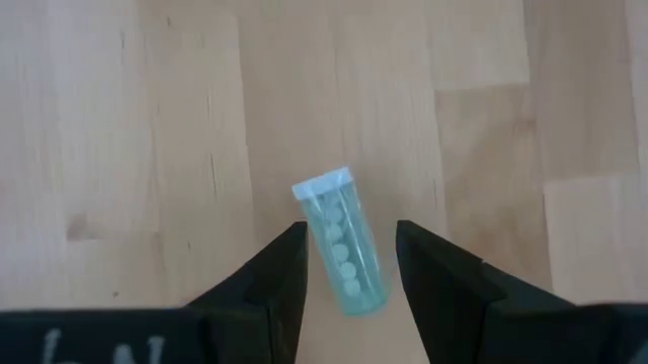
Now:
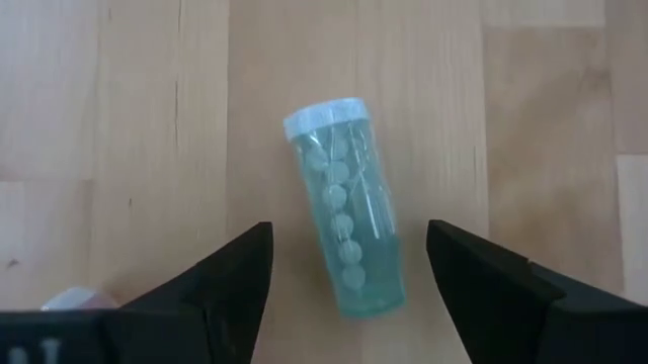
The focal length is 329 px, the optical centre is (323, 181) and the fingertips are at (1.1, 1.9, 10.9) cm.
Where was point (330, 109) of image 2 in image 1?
[325, 181]
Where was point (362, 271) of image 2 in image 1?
[358, 283]
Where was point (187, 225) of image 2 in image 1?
[231, 258]
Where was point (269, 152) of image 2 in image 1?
[282, 202]
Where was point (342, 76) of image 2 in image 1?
[332, 143]
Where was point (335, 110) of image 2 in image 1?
[328, 181]
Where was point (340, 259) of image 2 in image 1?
[341, 276]
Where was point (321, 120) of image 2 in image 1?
[318, 189]
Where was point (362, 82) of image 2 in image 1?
[347, 145]
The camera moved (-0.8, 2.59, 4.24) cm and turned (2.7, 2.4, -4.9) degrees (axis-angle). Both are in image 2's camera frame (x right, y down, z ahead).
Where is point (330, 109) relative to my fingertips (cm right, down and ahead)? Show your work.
In image 1: (325, 181)
Lens distortion: small
With the camera's turn undone = (325, 181) rotated by (-2.7, -2.4, 4.9) degrees = (311, 196)
Disparity in y = 196 − 109 = 87 px
Pixels from centre = 196 − 181 = 15 px
Depth = (focal length × move down − pixels from centre × move ahead) ÷ disparity = (329 × 2.59 − 15 × 4.24) ÷ 87 = (852.11 − 63.6) ÷ 87 = 788.51 ÷ 87 = 9.1 cm
Right of the camera = (x − centre x) × depth ÷ focal length = (330 − 323) × 9.1 ÷ 329 = 0.2 cm
Down from the camera = (y − centre y) × depth ÷ focal length = (109 − 181) × 9.1 ÷ 329 = -2.0 cm
Offset = (right, down, depth) − fingertips = (0.2, -2.0, 9.1) − (1.1, 1.9, 10.9) = (-0.9, -3.9, -1.8) cm
Would closing now pinch that exact spot? no
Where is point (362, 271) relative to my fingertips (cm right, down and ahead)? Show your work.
In image 1: (358, 283)
Lens distortion: small
With the camera's turn undone = (358, 283) rotated by (-2.7, -2.4, 4.9) degrees = (335, 302)
Disparity in y = 302 − 271 = 31 px
Pixels from centre = 302 − 181 = 121 px
Depth = (focal length × move down − pixels from centre × move ahead) ÷ disparity = (329 × 2.59 − 121 × 4.24) ÷ 31 = (852.11 − 513.04) ÷ 31 = 339.07 ÷ 31 = 10.9 cm
Right of the camera = (x − centre x) × depth ÷ focal length = (362 − 323) × 10.9 ÷ 329 = 1.3 cm
Down from the camera = (y − centre y) × depth ÷ focal length = (271 − 181) × 10.9 ÷ 329 = 3.0 cm
Offset = (right, down, depth) − fingertips = (1.3, 3.0, 10.9) − (1.1, 1.9, 10.9) = (0.2, 1.1, 0.0) cm
Would closing now pinch that exact spot? maybe
